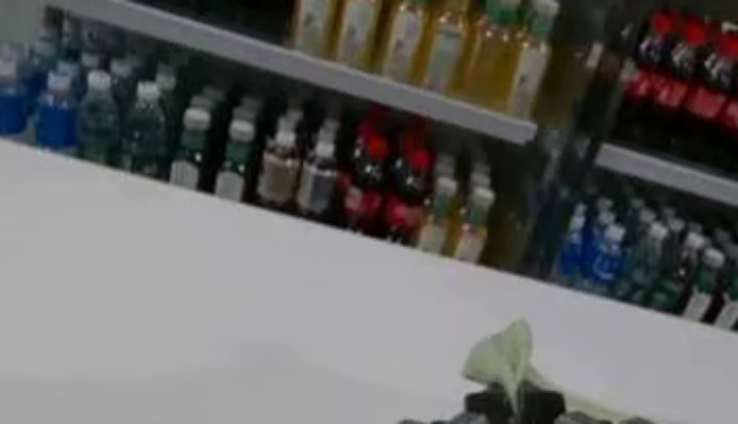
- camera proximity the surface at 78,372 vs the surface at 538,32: The surface at 78,372
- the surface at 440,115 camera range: 116.5 cm
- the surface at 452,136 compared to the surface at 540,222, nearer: The surface at 540,222
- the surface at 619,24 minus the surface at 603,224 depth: -28.1 cm
